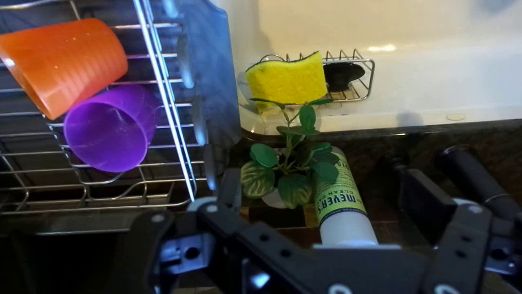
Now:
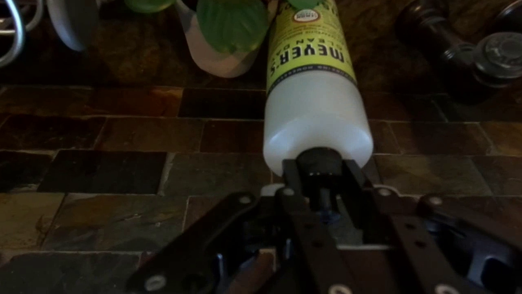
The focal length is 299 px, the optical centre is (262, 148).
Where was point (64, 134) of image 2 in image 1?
hidden
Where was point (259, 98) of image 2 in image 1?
[298, 211]
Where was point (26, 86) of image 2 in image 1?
hidden
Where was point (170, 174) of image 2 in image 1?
hidden
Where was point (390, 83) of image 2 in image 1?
[383, 193]
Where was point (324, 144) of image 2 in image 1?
hidden
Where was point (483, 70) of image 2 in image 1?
hidden
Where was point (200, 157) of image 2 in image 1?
hidden
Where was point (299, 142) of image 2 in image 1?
hidden
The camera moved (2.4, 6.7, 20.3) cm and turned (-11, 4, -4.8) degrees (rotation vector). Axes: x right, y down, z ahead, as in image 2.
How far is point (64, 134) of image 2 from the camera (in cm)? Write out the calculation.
In image 1: hidden, so can't triangulate
Depth by eye: about 29.0 cm
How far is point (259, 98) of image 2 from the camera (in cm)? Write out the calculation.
In image 1: (298, 211)
Lens distortion: small
Without the rotation = (298, 211) rotated by (11, -4, 4.8) degrees = (273, 154)
Shift in y = 154 - 98 = 56 px
Pixels from centre = 154 - 148 = 6 px
Depth = (focal length * move down - pixels from centre * move ahead) / shift = (299 * 6.7 - 6 * 20.3) / 56 = (2003.3 - 121.8) / 56 = 1881.5 / 56 = 33.6 cm
